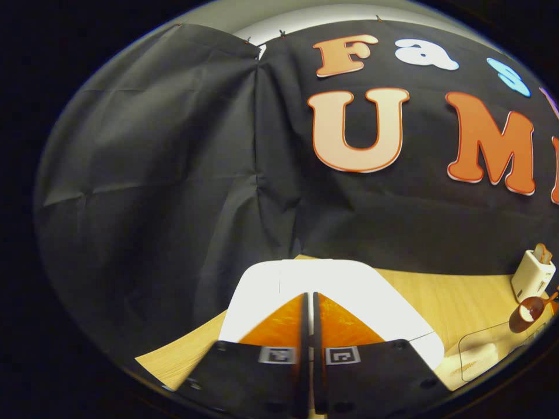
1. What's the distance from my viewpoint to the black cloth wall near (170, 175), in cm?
approx. 53.7 centimetres
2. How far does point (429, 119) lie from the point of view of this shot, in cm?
approx. 33.4 centimetres
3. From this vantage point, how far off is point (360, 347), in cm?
approx. 5.8 centimetres
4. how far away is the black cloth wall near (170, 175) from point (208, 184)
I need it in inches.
approx. 6.1 inches
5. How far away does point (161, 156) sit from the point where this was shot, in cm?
approx. 49.5 centimetres
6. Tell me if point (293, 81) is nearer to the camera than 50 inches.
yes
